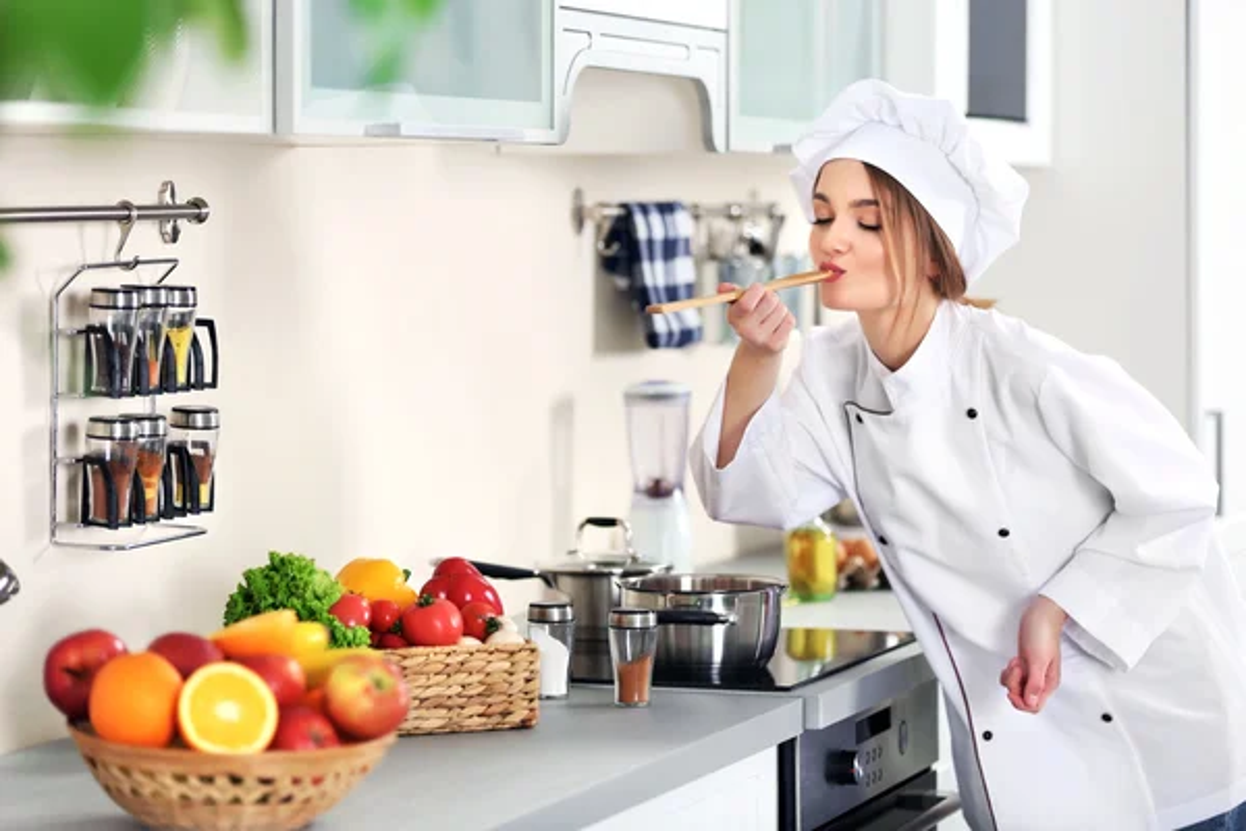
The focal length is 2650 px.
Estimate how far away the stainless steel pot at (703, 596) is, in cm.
330.4
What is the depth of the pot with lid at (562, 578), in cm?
353.1
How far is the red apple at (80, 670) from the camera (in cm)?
247.5
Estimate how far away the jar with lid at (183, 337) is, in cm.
303.2
